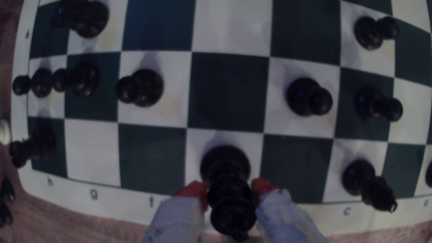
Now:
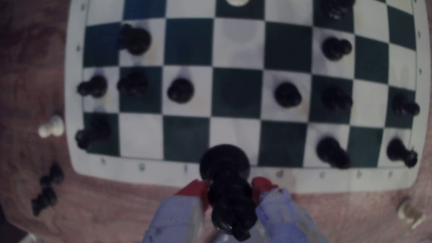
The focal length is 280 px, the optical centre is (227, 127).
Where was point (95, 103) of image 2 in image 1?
[39, 105]
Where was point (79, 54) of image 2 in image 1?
[28, 42]
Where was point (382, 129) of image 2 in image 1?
[424, 147]
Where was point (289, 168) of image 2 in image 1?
[304, 204]
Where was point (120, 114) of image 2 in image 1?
[66, 120]
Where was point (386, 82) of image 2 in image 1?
[429, 83]
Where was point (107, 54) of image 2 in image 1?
[58, 40]
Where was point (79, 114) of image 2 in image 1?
[24, 120]
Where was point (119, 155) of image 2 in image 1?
[66, 176]
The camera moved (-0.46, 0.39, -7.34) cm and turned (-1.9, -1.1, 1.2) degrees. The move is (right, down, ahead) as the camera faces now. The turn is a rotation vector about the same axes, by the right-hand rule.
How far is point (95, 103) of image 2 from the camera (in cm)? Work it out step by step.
In image 1: (39, 105)
Lens distortion: too large to triangulate
Depth ≈ 21.1 cm
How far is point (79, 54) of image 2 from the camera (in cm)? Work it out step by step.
In image 1: (28, 42)
Lens distortion: too large to triangulate
Depth ≈ 20.2 cm
